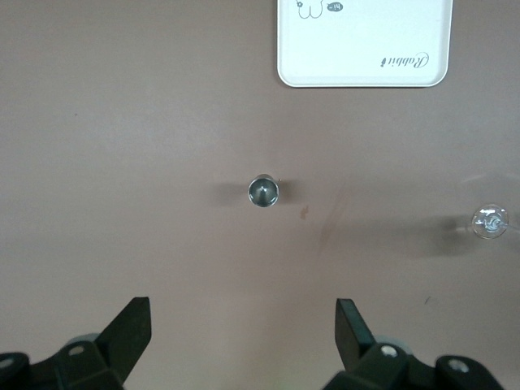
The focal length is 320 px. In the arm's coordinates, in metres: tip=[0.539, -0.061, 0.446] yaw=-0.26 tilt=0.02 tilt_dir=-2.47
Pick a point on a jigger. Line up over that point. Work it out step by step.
Jigger: at (264, 191)
Spot straight below the gripper: (260, 206)
Gap right in the picture: about 0.010 m
Gap up in the picture: about 0.037 m
Picture right, in the arm's axes = (cos(yaw), sin(yaw)) = (cos(-0.26), sin(-0.26)) = (0.966, -0.257)
Picture up, in the arm's axes = (-sin(yaw), cos(yaw)) = (0.257, 0.966)
Move = gap right * picture right + gap up * picture up = 0.010 * (0.966, -0.257) + 0.037 * (0.257, 0.966) = (0.019, 0.033) m
Goal = tip + move = (0.539, -0.061) + (0.019, 0.033) = (0.558, -0.028) m
Length of the move = sqrt(0.019^2 + 0.033^2) = 0.038 m
Lined up before moving (within 0.02 m)? 0.038 >= 0.02, so no
